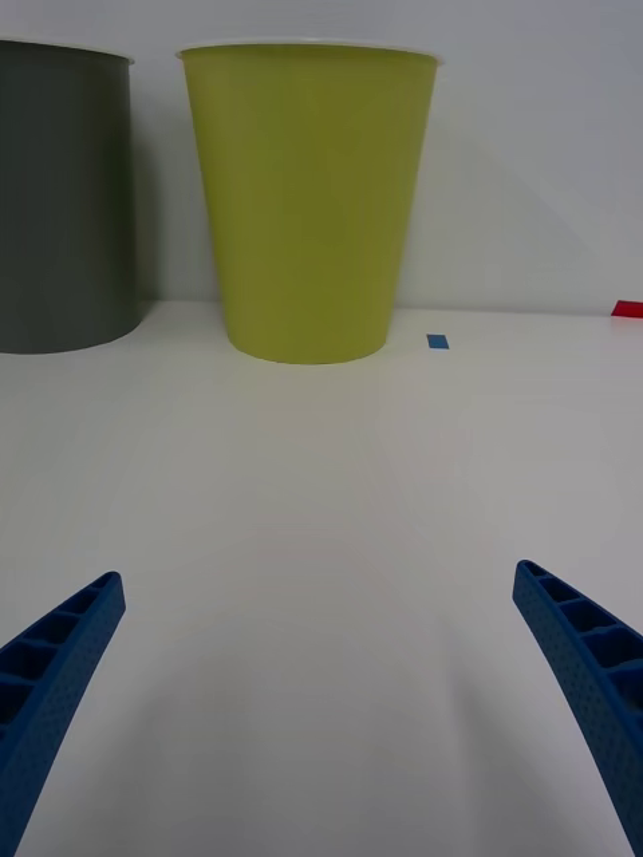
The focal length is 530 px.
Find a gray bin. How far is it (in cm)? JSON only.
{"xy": [60, 202], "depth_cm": 41.8}
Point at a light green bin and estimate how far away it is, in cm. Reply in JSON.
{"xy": [310, 202], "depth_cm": 38.4}
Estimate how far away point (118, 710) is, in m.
0.188
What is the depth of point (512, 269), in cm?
58.4
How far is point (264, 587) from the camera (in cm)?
24.0
